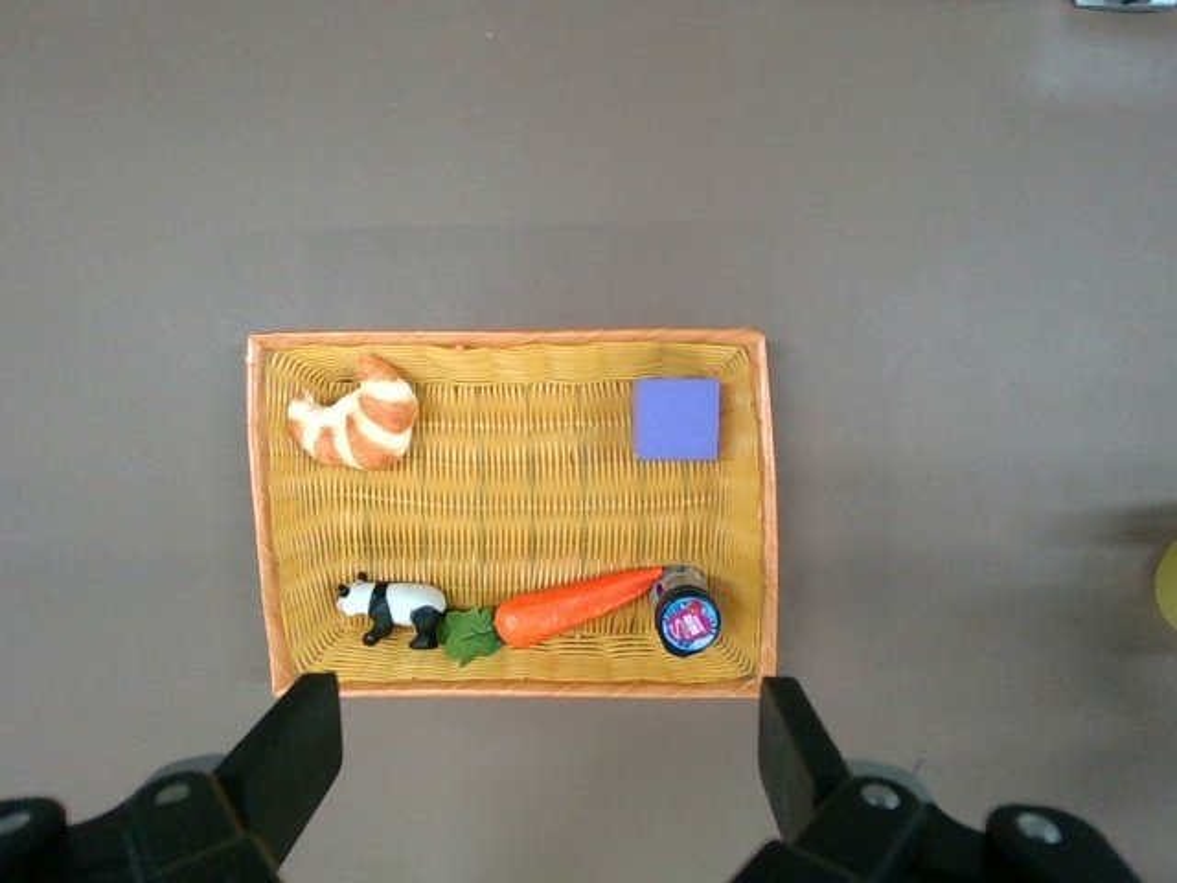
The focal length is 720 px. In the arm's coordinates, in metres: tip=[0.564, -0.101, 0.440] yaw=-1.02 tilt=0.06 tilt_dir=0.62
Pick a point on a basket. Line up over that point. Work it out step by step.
Basket: pixel (521, 492)
Where the gripper would land: (585, 508)
Error right in the picture ≈ -0.054 m
Error up in the picture ≈ 0.014 m
Picture right, in the arm's axes = (cos(yaw), sin(yaw)) = (cos(-1.02), sin(-1.02)) = (0.523, -0.852)
Picture up, in the arm's axes = (-sin(yaw), cos(yaw)) = (0.852, 0.523)
Move = error right * picture right + error up * picture up = -0.054 * (0.523, -0.852) + 0.014 * (0.852, 0.523) = (-0.016, 0.053) m
Goal = tip + move = (0.564, -0.101) + (-0.016, 0.053) = (0.548, -0.048) m
Distance to move = sqrt((-0.016)^2 + 0.053^2) = 0.055 m
Lined up already (within 0.02 m)? 0.055 >= 0.02, so no
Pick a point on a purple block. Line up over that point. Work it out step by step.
Purple block: pixel (675, 412)
Where the gripper would land: (585, 508)
Error right in the picture ≈ 0.070 m
Error up in the picture ≈ 0.077 m
Picture right, in the arm's axes = (cos(yaw), sin(yaw)) = (cos(-1.02), sin(-1.02)) = (0.523, -0.852)
Picture up, in the arm's axes = (-sin(yaw), cos(yaw)) = (0.852, 0.523)
Move = error right * picture right + error up * picture up = 0.070 * (0.523, -0.852) + 0.077 * (0.852, 0.523) = (0.102, -0.019) m
Goal = tip + move = (0.564, -0.101) + (0.102, -0.019) = (0.666, -0.120) m
Distance to move = sqrt(0.102^2 + (-0.019)^2) = 0.104 m
Lined up already (within 0.02 m)? 0.104 >= 0.02, so no
